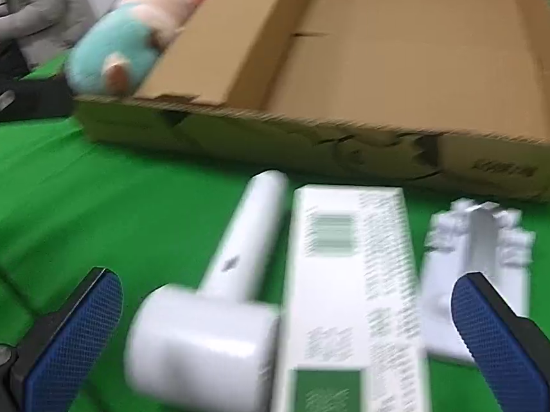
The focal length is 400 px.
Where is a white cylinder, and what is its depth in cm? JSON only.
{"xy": [234, 277], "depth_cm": 19.4}
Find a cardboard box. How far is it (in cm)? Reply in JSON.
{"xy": [365, 51], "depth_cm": 38.8}
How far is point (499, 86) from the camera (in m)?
0.33
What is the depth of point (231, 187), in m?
0.31
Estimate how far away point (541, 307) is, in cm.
19.4
